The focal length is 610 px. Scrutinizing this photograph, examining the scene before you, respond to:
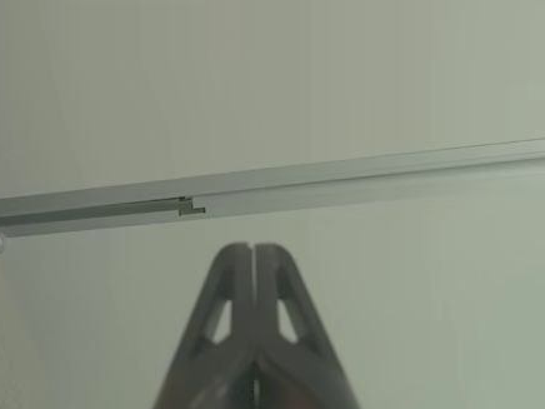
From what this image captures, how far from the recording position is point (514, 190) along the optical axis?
31.55 inches

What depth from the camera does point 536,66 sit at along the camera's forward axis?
0.698 meters

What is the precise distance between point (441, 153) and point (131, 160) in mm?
372

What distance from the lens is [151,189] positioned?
28.91 inches

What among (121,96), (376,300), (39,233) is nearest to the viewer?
(121,96)

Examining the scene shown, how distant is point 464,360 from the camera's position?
3.228 feet

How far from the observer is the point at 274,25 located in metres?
0.639

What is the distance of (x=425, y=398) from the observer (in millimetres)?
1024

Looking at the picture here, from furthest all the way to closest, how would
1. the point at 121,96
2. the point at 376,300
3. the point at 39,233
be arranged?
the point at 376,300, the point at 39,233, the point at 121,96

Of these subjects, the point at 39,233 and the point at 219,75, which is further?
the point at 39,233

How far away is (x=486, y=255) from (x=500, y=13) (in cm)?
34.8

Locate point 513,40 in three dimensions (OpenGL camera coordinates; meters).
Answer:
(0.264, 0.179, -0.677)

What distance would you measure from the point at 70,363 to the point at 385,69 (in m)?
0.599

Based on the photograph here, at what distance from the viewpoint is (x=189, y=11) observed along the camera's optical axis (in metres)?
0.619

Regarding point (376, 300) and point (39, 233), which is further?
point (376, 300)

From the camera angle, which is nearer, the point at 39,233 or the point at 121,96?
the point at 121,96

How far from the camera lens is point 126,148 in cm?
69.6

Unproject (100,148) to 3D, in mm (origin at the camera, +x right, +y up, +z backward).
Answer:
(-194, 63, -691)

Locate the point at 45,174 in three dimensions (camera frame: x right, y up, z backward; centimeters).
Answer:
(-26.0, 3.4, -70.0)

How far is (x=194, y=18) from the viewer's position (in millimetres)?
623

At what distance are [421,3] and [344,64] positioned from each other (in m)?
0.100

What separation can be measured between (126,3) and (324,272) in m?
0.434

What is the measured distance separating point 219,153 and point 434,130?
25.6 centimetres
